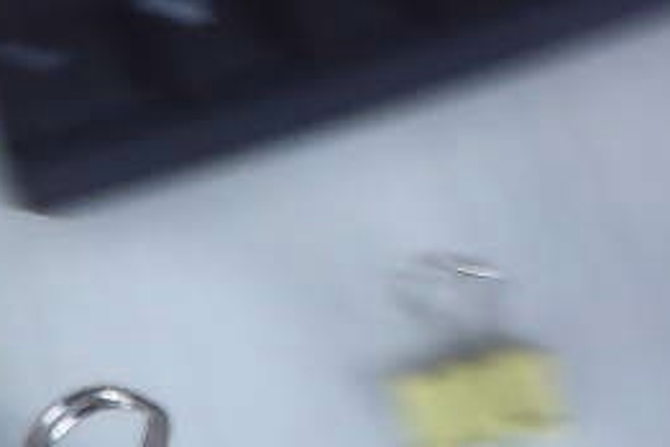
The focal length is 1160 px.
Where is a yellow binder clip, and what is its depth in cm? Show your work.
Position in the image: (489, 389)
Opposite edges: (449, 256), (487, 444)
Apparent size = sqrt((487 - 449)^2 + (444 - 256)^2) = 192 px
Real size ≈ 3.6 cm
Depth = focal length * real size / apparent size = 1160 * 3.6 / 192 = 21.8 cm
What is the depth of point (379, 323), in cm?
21.3
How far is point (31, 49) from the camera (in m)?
0.211
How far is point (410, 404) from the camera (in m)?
0.201
